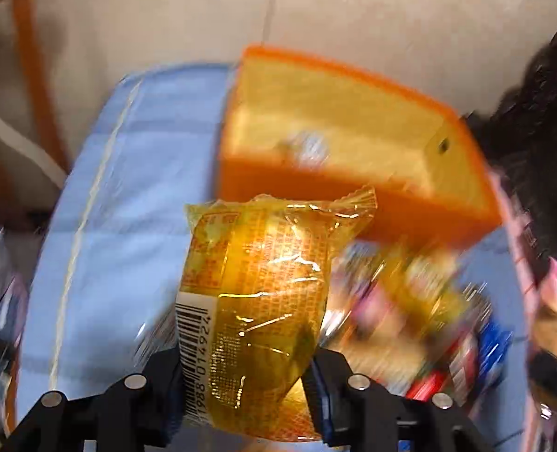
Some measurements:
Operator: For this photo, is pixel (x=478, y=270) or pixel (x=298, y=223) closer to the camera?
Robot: pixel (x=298, y=223)
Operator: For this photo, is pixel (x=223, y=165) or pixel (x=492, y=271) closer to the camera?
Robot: pixel (x=223, y=165)
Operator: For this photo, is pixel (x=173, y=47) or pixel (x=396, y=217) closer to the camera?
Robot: pixel (x=396, y=217)
